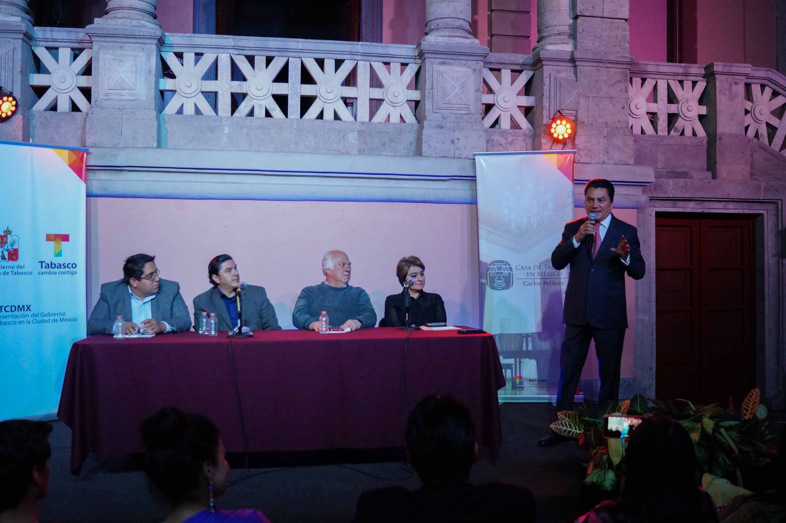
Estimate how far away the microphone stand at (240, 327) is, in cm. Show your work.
Opposite edges: (241, 287), (233, 337)
Real span ≈ 27.7 cm
Span in pixels = √((241 − 233)² + (337 − 287)²) = 51 px
Focal length ≈ 720 px
Depth = focal length × real span / span in pixels = 720 × 27.7 / 51 = 391.1 cm
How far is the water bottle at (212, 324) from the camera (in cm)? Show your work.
Opposite edges: (213, 312), (212, 336)
Real span ≈ 14.6 cm
Span in pixels = √((213 − 212)² + (336 − 312)²) = 24 px
Depth = focal length × real span / span in pixels = 720 × 14.6 / 24 = 438.0 cm
